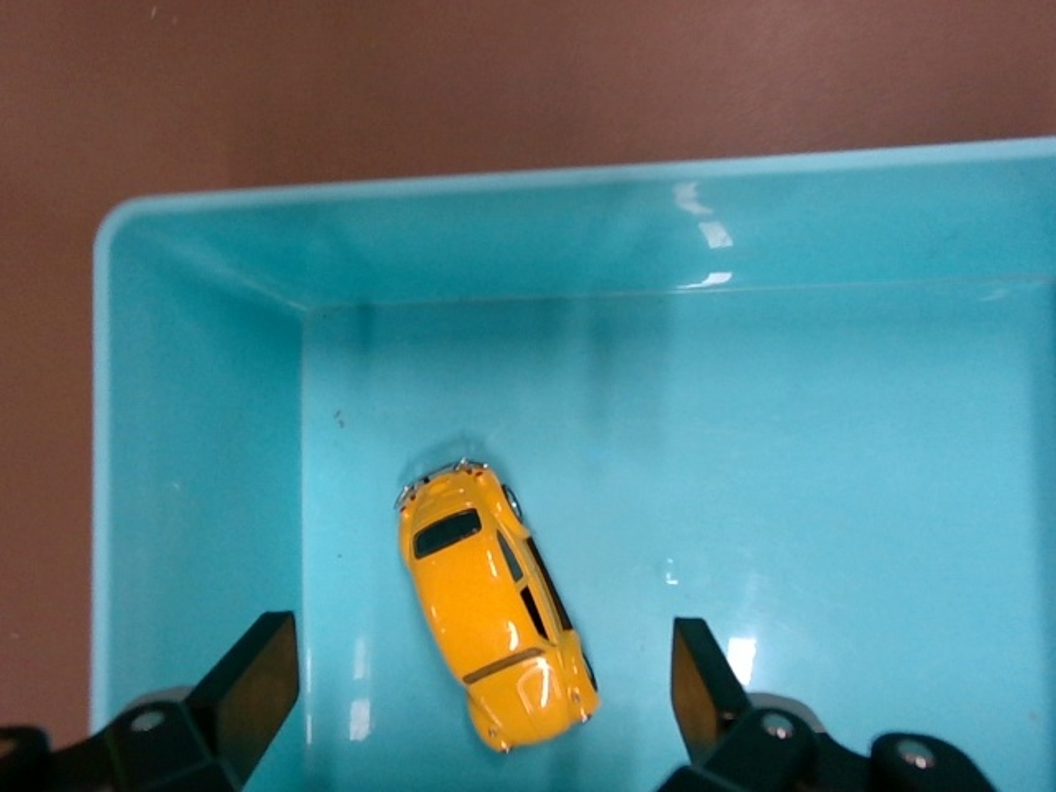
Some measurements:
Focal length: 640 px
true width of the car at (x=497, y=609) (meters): 0.047
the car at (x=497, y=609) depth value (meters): 0.222
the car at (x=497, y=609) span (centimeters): 10.3
